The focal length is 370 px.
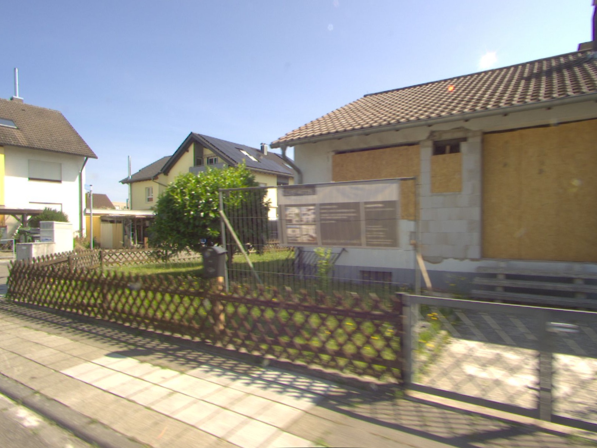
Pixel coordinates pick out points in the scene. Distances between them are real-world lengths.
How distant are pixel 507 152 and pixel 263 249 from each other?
591 centimetres

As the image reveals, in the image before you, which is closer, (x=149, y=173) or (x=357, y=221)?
(x=357, y=221)

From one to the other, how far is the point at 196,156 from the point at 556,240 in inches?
1453

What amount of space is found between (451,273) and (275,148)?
492 centimetres

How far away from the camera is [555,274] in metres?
5.94

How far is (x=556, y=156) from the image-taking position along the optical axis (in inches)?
260

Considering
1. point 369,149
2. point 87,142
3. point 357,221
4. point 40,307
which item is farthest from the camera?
point 87,142

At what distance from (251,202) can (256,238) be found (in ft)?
3.36

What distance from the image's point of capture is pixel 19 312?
6701 millimetres

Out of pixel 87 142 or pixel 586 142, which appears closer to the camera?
pixel 586 142

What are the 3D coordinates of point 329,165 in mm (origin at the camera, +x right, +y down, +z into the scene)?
(776, -1383, 9042)

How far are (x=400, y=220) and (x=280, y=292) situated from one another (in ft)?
10.8

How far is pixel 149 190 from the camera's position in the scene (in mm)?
42911

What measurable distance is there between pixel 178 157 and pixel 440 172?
36.7 meters

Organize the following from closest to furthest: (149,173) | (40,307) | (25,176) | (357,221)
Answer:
1. (357,221)
2. (40,307)
3. (25,176)
4. (149,173)

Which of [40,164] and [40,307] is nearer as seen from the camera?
[40,307]

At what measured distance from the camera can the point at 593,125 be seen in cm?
626

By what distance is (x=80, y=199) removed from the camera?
1125 inches

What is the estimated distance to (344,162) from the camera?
878cm

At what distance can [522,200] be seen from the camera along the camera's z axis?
273 inches

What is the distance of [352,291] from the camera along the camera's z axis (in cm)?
717

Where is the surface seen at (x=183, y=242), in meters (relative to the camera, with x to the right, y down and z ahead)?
(-2.49, 0.40, 8.14)

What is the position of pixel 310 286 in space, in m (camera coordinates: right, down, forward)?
(0.26, 1.29, 7.87)
